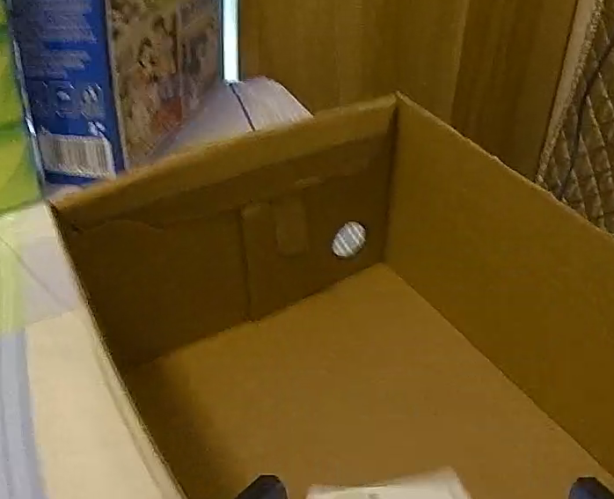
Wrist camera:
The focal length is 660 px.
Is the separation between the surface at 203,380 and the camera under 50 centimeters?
yes

